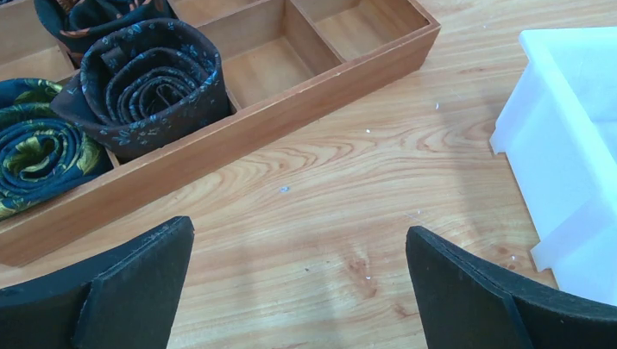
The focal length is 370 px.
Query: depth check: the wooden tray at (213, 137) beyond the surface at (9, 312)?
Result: Yes
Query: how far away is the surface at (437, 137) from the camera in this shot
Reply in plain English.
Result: I'd say 0.289 m.
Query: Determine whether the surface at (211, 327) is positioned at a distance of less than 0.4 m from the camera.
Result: Yes
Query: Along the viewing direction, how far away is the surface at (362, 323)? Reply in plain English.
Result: It's roughly 0.211 m from the lens.
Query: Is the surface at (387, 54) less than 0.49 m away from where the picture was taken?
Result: Yes
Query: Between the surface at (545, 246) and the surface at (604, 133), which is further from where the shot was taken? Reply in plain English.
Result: The surface at (604, 133) is more distant.
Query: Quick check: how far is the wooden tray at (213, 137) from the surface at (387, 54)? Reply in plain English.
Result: 0.144 m or so.
